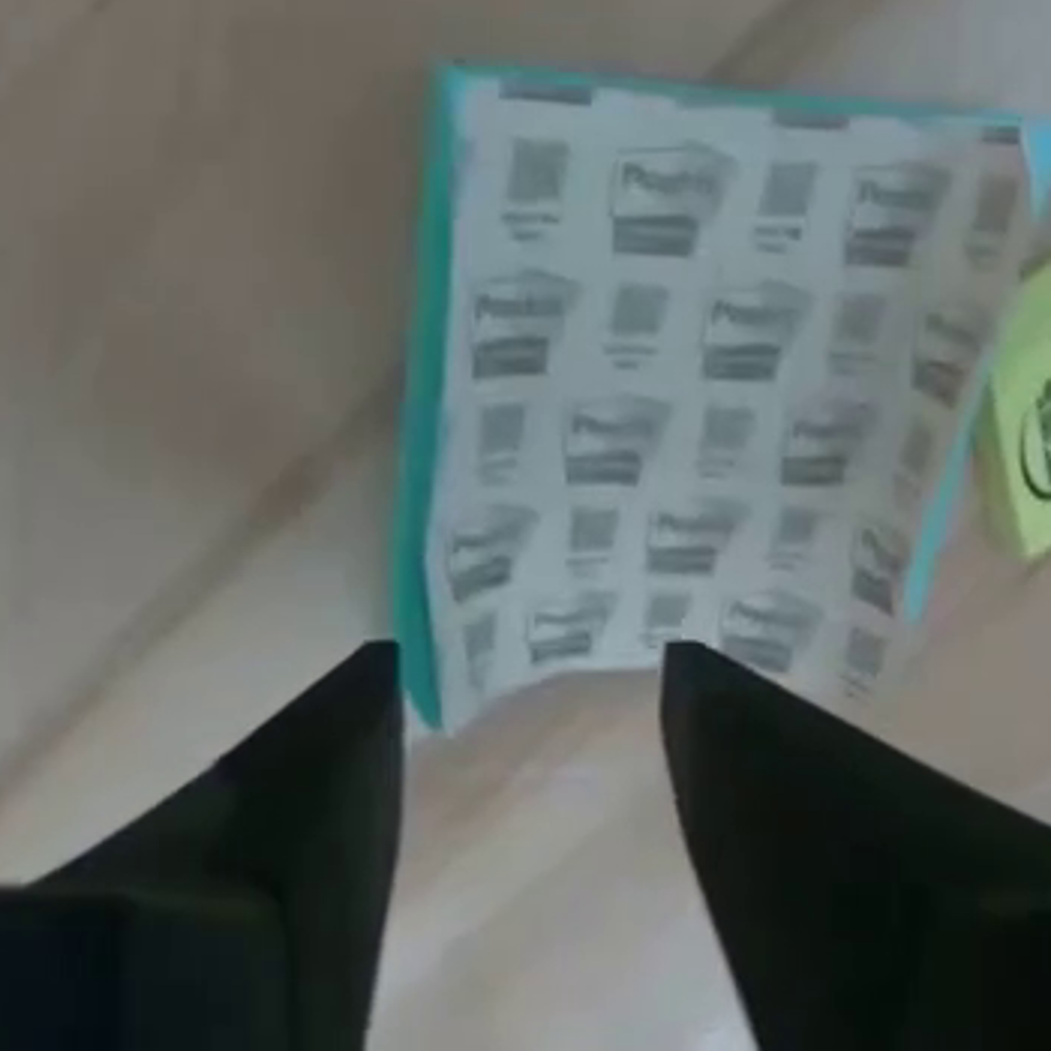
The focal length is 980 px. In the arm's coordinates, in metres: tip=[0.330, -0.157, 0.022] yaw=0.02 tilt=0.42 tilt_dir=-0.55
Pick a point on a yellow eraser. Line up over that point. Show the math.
Yellow eraser: at (1046, 445)
Where the gripper would land: (481, 601)
Gap right in the picture ≈ 0.092 m
Gap up in the picture ≈ 0.005 m
Picture right, in the arm's axes = (cos(yaw), sin(yaw)) = (cos(0.02), sin(0.02)) = (1.000, 0.020)
Picture up, in the arm's axes = (-sin(yaw), cos(yaw)) = (-0.020, 1.000)
Move = gap right × picture right + gap up × picture up = 0.092 × (1.000, 0.020) + 0.005 × (-0.020, 1.000) = (0.092, 0.007) m
New position = tip + move = (0.330, -0.157) + (0.092, 0.007) = (0.422, -0.150) m
Distance to move = √(0.092² + 0.007²) = 0.092 m
Lined up before moving (within 0.02 m)? 0.092 ≥ 0.02, so no
